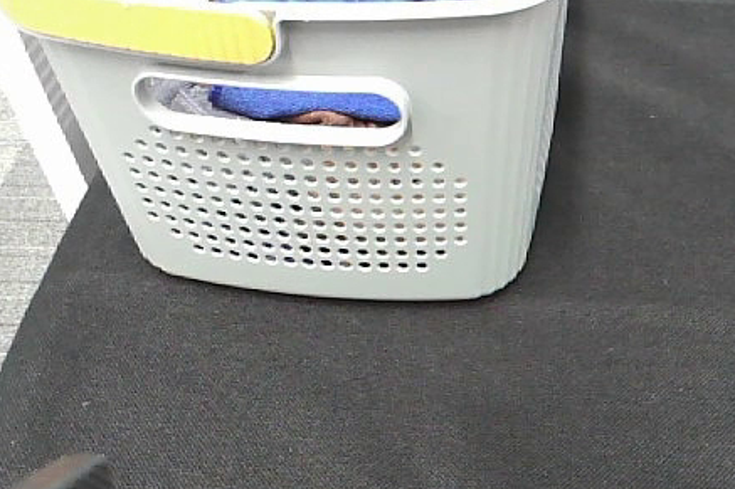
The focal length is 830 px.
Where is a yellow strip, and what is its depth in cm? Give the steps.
Pixel: (227, 37)
Edges: (125, 48), (132, 1)
Apparent size = sqrt((132 - 125)**2 + (48 - 1)**2) = 48 px
Physical size ~ 2.0 cm
Distance from the camera = focal length * physical size / apparent size = 830 * 2.0 / 48 = 34.6 cm
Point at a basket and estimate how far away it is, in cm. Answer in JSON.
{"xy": [414, 207], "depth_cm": 40.4}
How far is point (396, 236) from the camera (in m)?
0.42
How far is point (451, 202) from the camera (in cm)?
40.3
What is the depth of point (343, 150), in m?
0.38
